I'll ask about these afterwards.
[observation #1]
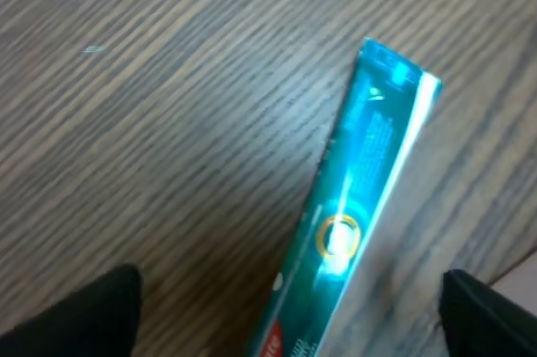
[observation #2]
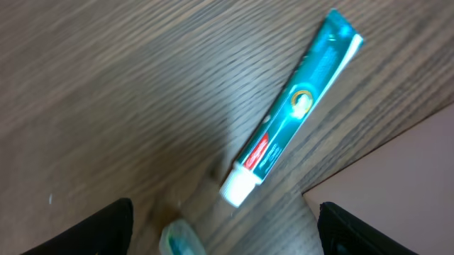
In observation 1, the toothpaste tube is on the right.
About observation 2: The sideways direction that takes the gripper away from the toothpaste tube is left.
